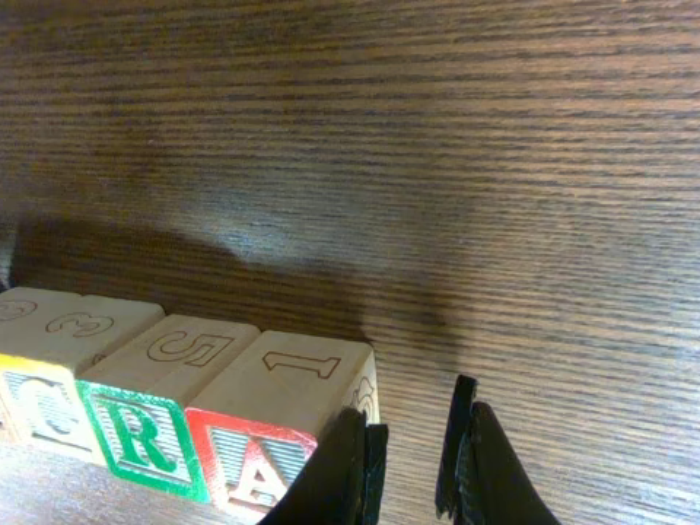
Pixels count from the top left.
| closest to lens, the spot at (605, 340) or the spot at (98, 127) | the spot at (605, 340) |
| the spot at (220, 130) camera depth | 10.4 cm |
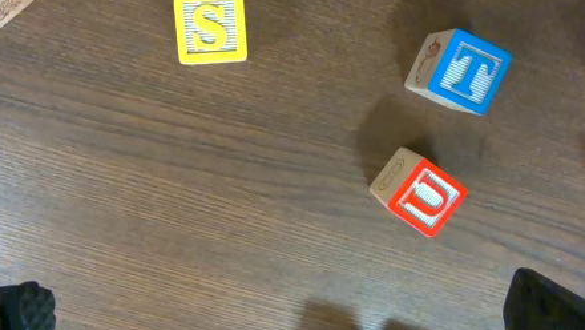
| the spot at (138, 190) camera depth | 22.8 cm |
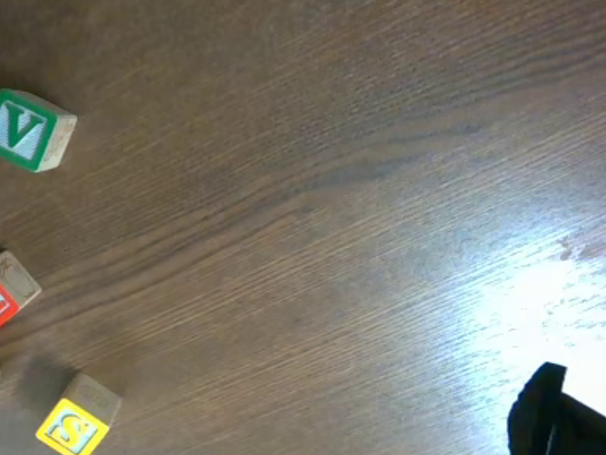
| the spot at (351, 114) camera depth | 27.1 cm |
